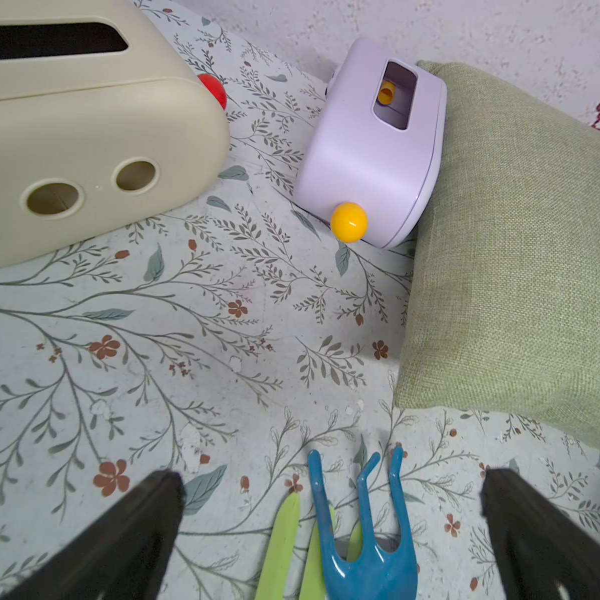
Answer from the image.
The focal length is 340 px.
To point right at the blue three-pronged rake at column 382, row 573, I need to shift 0.026 m right and 0.150 m down.
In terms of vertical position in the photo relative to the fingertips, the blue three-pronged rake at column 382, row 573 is further down.
